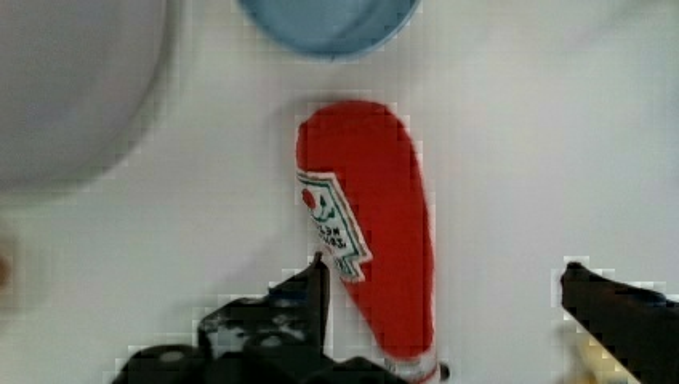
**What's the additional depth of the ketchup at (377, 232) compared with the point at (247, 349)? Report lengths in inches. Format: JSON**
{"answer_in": 7.0}

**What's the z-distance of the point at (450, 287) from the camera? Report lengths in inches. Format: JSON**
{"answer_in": 11.5}

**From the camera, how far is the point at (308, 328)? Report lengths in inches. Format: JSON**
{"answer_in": 4.3}

